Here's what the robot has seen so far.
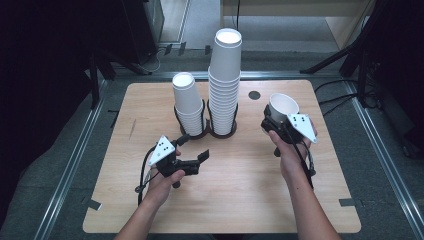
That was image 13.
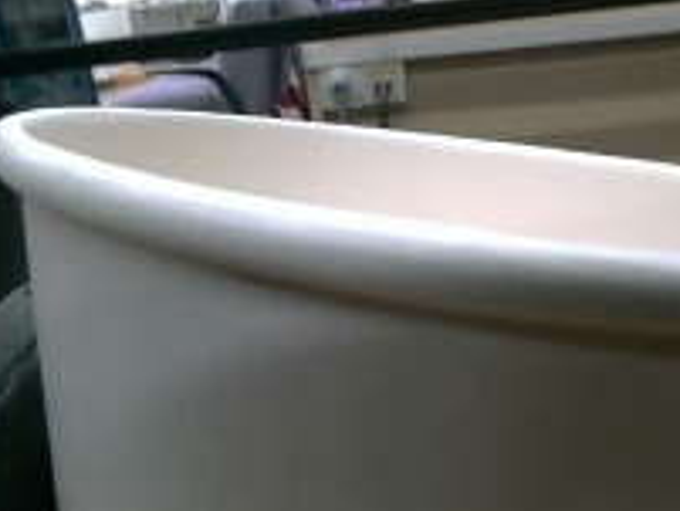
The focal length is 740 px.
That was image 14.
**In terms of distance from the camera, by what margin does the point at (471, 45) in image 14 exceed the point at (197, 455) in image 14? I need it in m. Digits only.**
1.39

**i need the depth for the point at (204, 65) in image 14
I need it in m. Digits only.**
3.28

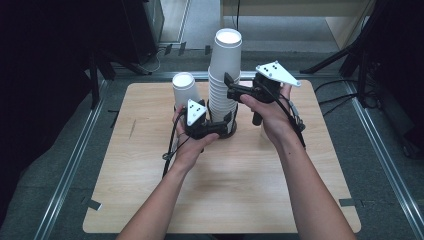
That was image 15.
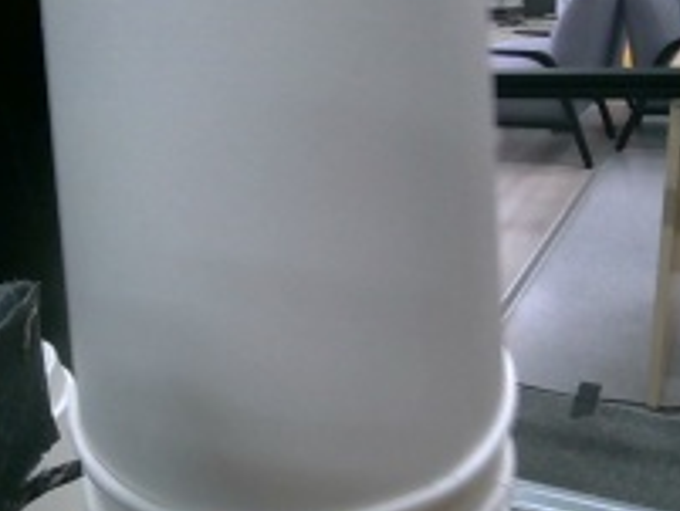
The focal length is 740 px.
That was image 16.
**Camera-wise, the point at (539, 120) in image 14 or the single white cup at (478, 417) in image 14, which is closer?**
single white cup at (478, 417) in image 14

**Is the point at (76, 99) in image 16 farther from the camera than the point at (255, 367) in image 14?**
yes

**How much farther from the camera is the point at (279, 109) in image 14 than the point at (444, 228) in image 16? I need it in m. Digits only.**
3.56

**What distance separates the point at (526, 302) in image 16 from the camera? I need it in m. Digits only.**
2.13

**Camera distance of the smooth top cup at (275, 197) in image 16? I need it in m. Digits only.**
0.10

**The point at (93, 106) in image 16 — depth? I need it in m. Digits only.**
0.11

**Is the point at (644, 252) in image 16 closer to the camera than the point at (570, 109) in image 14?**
no

